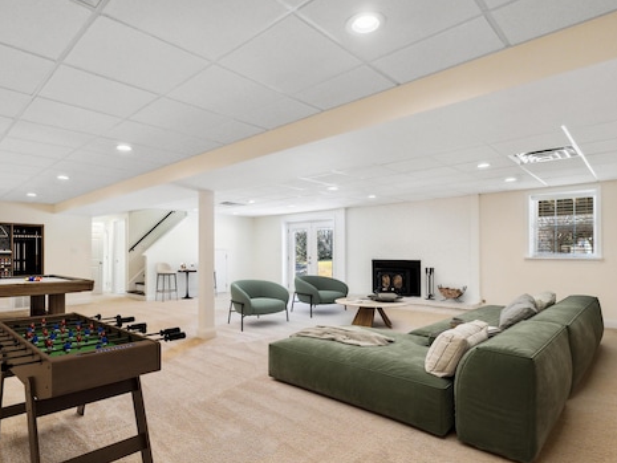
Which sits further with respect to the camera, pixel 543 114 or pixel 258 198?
pixel 258 198

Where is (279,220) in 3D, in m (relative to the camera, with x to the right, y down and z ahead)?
(-0.88, -0.30, 11.26)

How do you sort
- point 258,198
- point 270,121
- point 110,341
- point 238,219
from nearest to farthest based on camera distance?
point 110,341
point 270,121
point 258,198
point 238,219

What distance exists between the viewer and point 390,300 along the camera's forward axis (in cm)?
639

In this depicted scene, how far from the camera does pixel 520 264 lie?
7250 mm

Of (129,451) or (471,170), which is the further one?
(471,170)

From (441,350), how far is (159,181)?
4292 millimetres

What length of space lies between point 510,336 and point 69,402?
2791 millimetres

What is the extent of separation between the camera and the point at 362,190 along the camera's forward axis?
697cm

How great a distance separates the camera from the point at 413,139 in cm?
353

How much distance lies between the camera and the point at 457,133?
3385 millimetres

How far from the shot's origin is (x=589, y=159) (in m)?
4.84

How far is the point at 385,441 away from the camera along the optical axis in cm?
253

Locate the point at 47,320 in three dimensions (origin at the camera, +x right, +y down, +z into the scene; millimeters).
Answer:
(-2074, 705, 2890)

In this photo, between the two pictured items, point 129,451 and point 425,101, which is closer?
point 129,451

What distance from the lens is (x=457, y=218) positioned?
26.2 ft

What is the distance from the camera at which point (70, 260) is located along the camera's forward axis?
8962 millimetres

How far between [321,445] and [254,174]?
322cm

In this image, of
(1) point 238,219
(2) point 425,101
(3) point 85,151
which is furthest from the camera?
(1) point 238,219

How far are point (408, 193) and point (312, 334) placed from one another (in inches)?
171

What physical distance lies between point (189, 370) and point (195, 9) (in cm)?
336

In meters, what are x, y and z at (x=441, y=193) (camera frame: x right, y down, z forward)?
(2.49, -0.72, 7.44)

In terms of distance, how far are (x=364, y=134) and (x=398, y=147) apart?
0.66 meters
